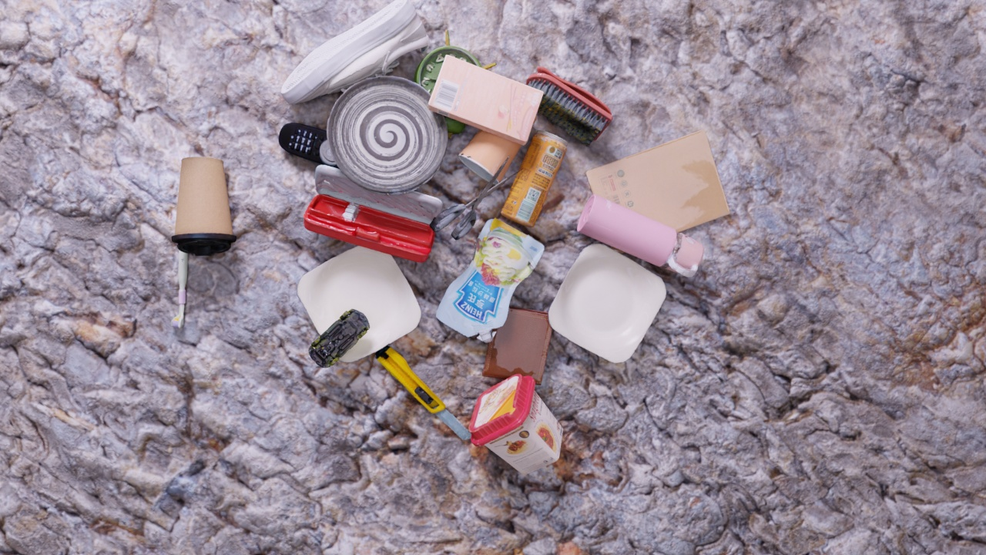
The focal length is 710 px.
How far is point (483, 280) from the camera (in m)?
1.112
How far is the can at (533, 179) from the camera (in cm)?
112.0
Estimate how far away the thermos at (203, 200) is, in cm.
108.1
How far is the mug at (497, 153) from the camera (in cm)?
110.6
